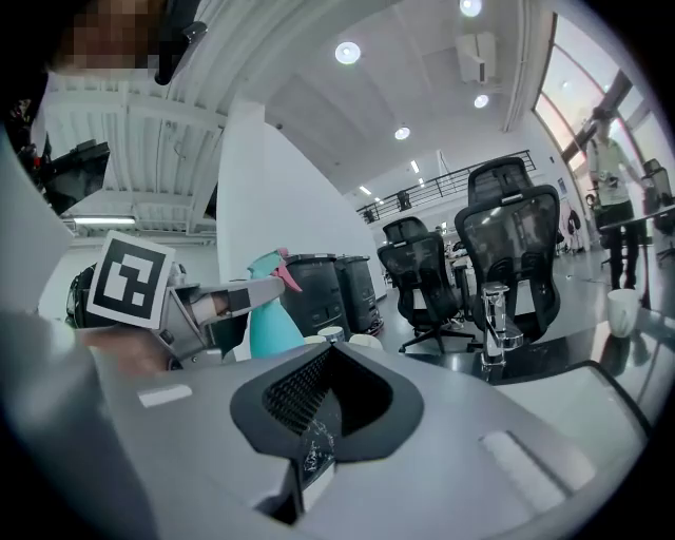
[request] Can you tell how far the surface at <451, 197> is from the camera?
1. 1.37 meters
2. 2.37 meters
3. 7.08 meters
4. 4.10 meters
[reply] 4
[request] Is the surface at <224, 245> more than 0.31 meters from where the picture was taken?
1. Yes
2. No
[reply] 1
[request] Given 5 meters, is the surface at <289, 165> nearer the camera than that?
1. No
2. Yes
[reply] 2
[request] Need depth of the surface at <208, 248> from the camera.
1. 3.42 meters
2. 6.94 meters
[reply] 1
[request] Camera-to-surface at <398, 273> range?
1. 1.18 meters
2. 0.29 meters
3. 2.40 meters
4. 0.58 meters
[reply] 1
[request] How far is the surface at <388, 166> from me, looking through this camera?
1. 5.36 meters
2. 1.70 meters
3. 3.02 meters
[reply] 1
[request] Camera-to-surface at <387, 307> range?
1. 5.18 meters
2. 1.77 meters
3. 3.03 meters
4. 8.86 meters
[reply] 3
